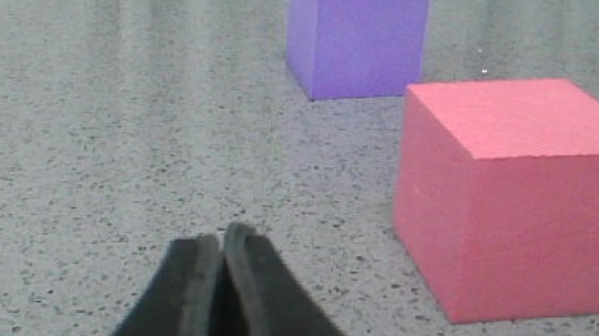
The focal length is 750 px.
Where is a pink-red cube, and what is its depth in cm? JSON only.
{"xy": [529, 191], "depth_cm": 22.2}
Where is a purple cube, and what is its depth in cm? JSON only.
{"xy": [358, 16], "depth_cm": 39.1}
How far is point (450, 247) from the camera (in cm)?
23.7
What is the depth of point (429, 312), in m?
0.24
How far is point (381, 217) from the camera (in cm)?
29.7
